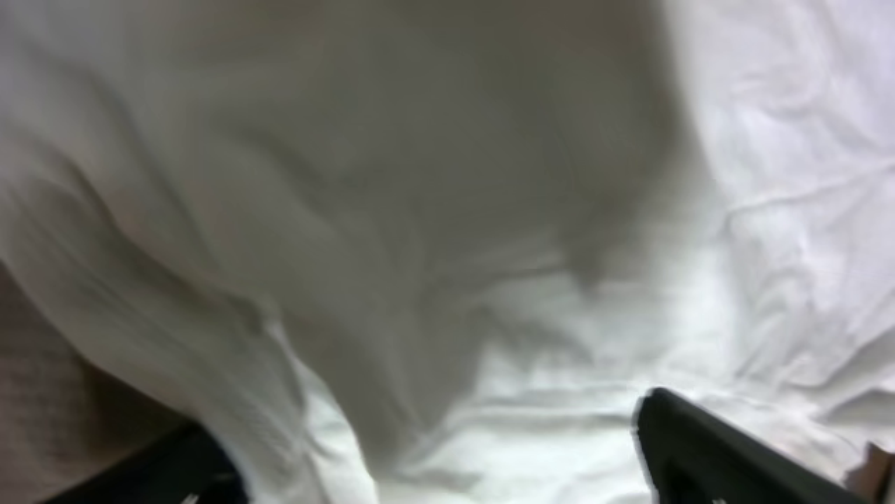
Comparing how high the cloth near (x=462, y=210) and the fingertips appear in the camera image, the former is higher.
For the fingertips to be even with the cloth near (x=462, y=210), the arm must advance 2.1 centimeters.
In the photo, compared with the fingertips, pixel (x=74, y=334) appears higher.
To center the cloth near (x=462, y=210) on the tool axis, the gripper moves 0.3 centimeters to the right and 3.7 centimeters up.
